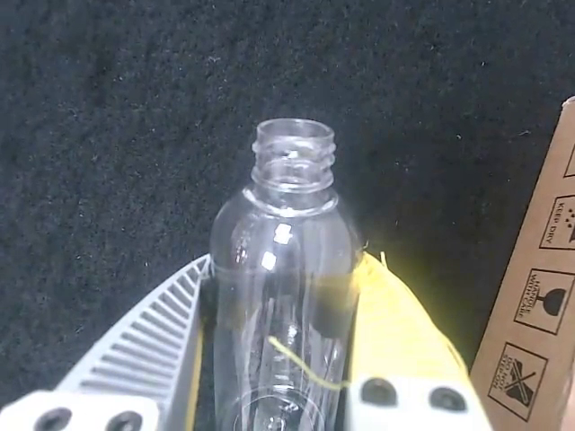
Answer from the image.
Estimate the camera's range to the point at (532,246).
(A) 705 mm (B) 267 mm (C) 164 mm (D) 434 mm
C
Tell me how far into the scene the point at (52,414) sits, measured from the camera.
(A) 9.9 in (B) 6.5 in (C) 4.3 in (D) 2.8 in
D
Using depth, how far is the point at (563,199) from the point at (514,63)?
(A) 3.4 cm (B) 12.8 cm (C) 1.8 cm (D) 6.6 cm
D
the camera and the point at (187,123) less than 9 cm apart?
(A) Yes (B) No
B
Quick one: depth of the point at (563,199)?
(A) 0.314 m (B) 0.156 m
B
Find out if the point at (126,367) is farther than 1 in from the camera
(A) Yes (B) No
A
